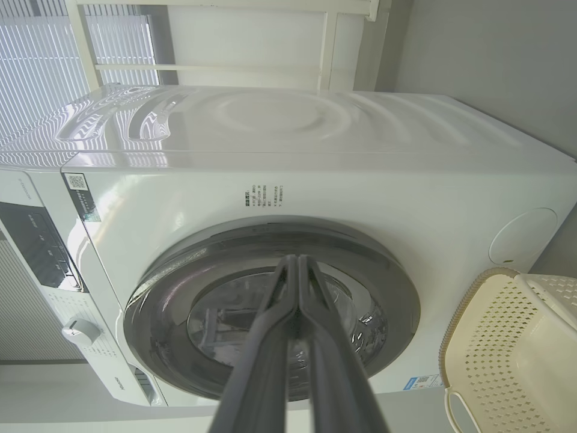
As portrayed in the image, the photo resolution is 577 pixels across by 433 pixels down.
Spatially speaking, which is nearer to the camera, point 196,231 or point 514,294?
point 196,231

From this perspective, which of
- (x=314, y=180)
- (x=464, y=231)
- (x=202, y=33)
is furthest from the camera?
(x=202, y=33)

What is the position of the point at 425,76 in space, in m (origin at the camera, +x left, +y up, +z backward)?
(-0.365, 0.374, -0.777)

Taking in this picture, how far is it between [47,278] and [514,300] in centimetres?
70.4

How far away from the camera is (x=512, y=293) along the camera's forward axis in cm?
44.6

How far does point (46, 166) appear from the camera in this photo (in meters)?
0.314

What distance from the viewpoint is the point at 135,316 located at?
0.398m

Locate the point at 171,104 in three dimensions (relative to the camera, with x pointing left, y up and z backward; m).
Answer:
(0.204, 0.193, -0.504)

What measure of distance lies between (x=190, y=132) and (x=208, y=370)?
423mm

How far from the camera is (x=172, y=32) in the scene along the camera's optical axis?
978 mm

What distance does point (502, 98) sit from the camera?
0.548m

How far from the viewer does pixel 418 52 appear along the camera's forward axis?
0.820 meters

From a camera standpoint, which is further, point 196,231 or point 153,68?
point 153,68

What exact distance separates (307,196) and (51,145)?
32.3 centimetres

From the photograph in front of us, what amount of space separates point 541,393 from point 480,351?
105 mm

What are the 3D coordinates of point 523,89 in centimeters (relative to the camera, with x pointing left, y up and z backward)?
(-41.3, 22.3, -50.2)

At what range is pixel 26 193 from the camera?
32.6cm

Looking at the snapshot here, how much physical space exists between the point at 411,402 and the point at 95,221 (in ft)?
3.497

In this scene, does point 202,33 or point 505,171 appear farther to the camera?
point 202,33

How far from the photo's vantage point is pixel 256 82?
3.495ft

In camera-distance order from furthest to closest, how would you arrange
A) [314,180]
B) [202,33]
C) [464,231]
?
[202,33], [464,231], [314,180]

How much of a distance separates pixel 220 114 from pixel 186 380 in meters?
0.463

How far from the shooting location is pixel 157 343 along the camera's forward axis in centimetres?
44.8
